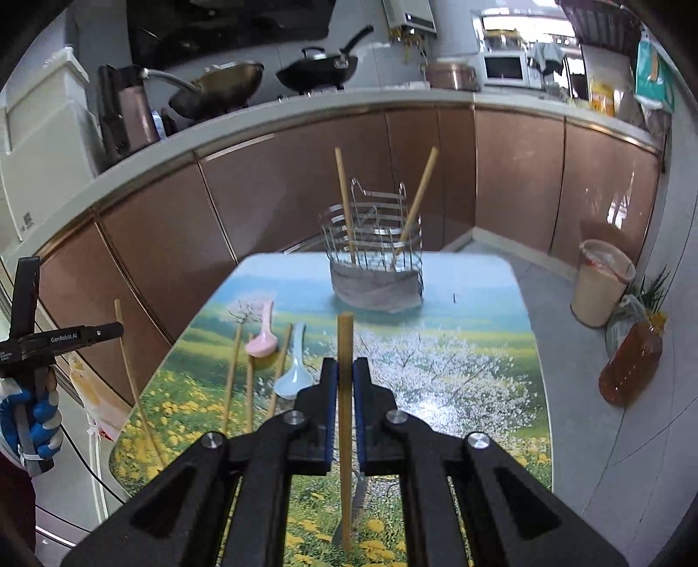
Operator: Which sits in front relative to the camera, pixel (135, 217) or pixel (116, 328)?
Robot: pixel (116, 328)
Operator: In this image, is the tabletop at (457, 392) over 0.65 m away from the camera? Return a boolean.
Robot: False
Operator: How far off is the flower-printed worktop at (436, 405) from whoever took this picture (m)? Roughly is fine. Number only.
Robot: 0.27
Operator: What is the Euclidean distance between pixel (135, 217) and the flower-printed worktop at (436, 405) (m)? Roughly is fine. Number only.
Robot: 0.64
Operator: Pick the farther one: the chopstick at (345, 414) or pixel (532, 486).
Robot: chopstick at (345, 414)
Operator: Depth of pixel (388, 324) from the viewer (m)? Roughly is fine. Number only.
Robot: 0.39
Operator: For this image, is pixel (510, 169) less than 2 m away from the camera? Return a boolean.
Robot: True
Operator: Which object, pixel (409, 406) or pixel (552, 246), has more distance to the camera?
Robot: pixel (552, 246)
